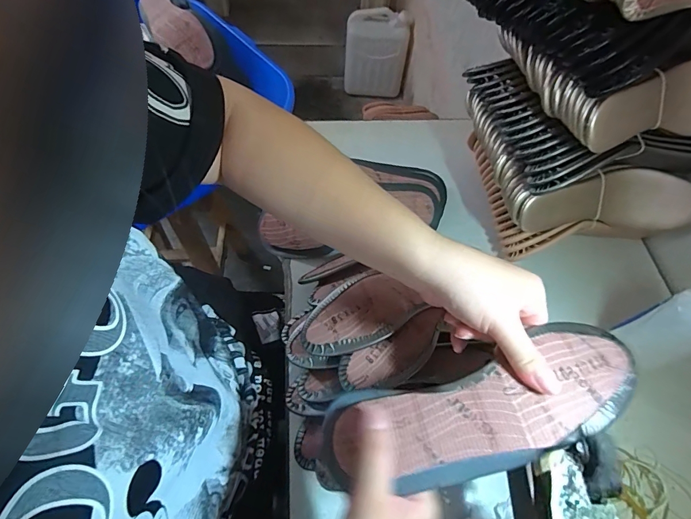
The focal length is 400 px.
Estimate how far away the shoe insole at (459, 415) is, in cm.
29.5
